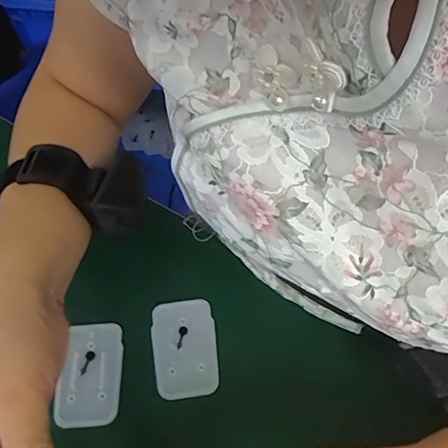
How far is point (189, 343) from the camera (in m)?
0.331
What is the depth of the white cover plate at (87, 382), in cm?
32.3
